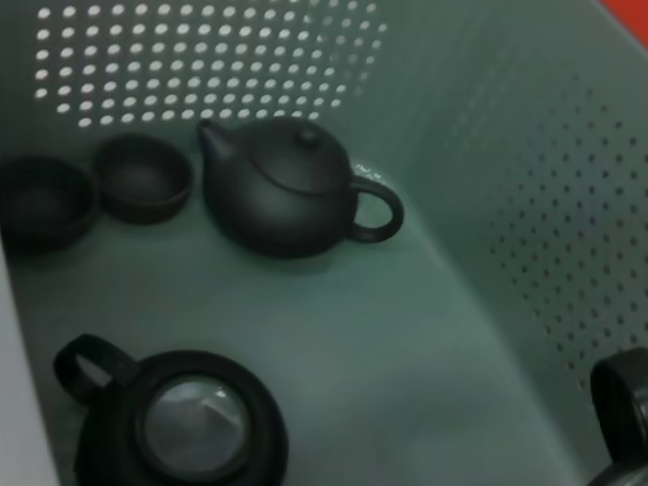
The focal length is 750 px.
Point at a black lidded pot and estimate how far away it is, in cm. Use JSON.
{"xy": [184, 439], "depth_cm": 27.6}
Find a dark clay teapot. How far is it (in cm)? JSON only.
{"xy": [291, 186], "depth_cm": 35.2}
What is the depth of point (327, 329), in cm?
36.5
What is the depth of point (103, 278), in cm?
34.0
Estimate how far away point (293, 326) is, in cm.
36.0
